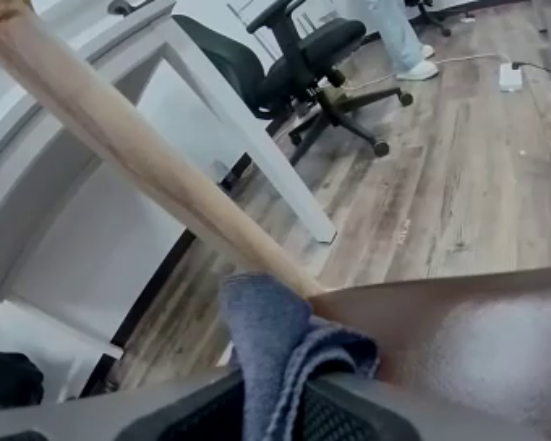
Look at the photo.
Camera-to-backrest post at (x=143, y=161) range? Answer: That's 9.8 centimeters.
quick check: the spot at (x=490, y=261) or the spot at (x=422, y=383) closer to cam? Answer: The spot at (x=422, y=383) is closest.
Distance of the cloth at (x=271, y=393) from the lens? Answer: Approximately 7.8 centimeters.
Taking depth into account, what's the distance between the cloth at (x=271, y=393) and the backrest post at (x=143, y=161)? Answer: It comes to 10.7 centimeters.
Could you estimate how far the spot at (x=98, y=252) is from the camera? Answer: It's 109.9 centimeters away.
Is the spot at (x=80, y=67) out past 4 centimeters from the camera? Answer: Yes
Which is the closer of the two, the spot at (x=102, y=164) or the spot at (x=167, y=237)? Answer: The spot at (x=102, y=164) is nearer the lens.
